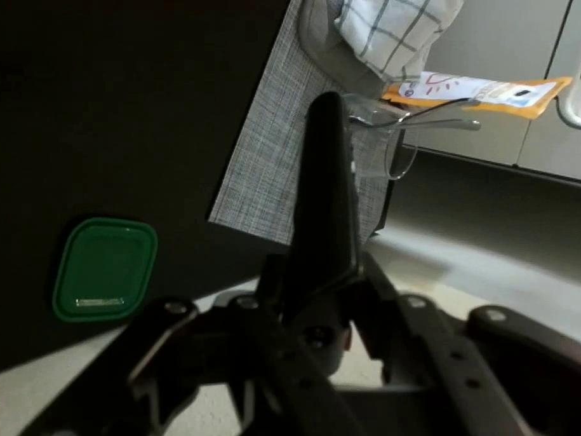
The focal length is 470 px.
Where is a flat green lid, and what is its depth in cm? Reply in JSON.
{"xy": [105, 271], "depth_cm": 39.4}
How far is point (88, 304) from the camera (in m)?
0.39
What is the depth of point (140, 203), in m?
0.41
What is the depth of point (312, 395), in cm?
8.5
